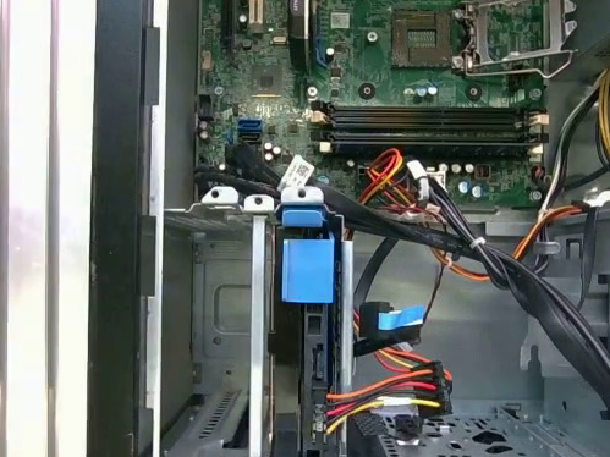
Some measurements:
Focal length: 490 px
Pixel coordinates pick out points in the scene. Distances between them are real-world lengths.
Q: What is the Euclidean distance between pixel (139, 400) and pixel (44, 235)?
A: About 23cm
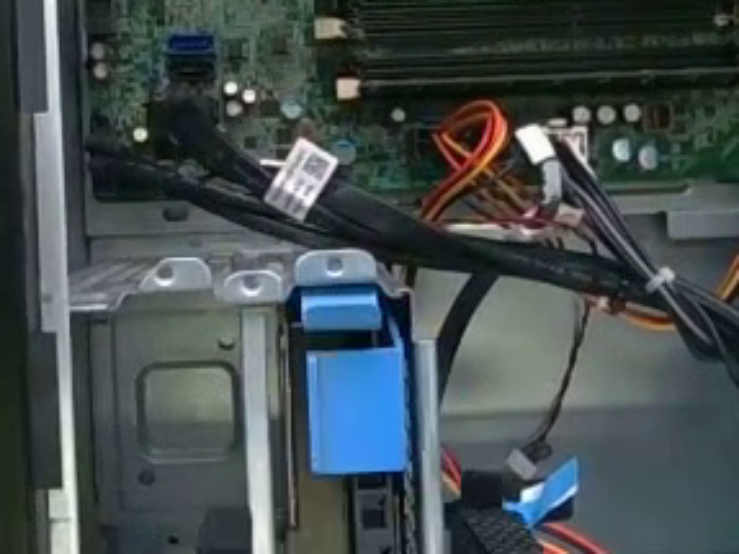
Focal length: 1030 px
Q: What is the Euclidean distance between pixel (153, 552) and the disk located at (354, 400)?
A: About 19cm
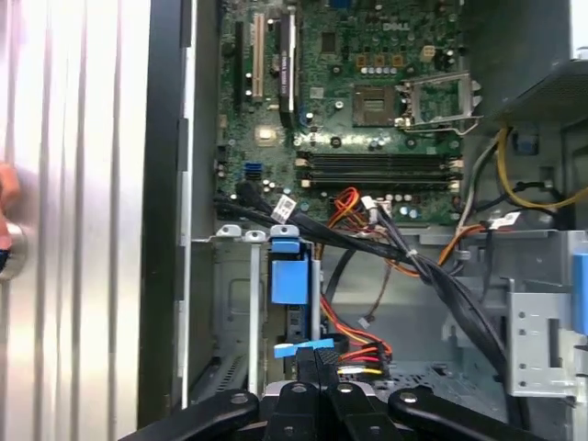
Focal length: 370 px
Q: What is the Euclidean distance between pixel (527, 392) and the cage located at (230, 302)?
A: About 26cm
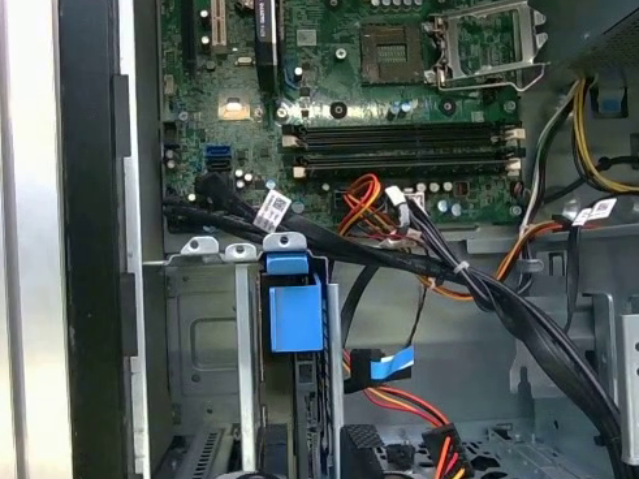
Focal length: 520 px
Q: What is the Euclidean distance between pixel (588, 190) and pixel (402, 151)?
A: About 14cm
